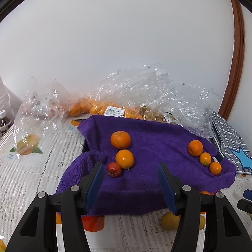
As the crow flies, the small red fruit at x=114, y=170 to the purple towel at x=152, y=139 is 16 centimeters.
Of the spot at pixel x=133, y=39 and the small red fruit at x=114, y=170, the one with the larger depth is the spot at pixel x=133, y=39.
The spot at pixel x=144, y=191 sits 13 centimeters from the camera.
Measured point to point, the spot at pixel x=94, y=83 and the spot at pixel x=33, y=150 are 31 centimeters apart.
From where the picture was taken, the purple towel at x=152, y=139 is about 30 centimeters away.
Out of the spot at pixel x=33, y=150 and the spot at pixel x=149, y=231, the one further from the camera is the spot at pixel x=33, y=150.
The camera is separated from the spot at pixel x=80, y=176 by 13 centimeters.
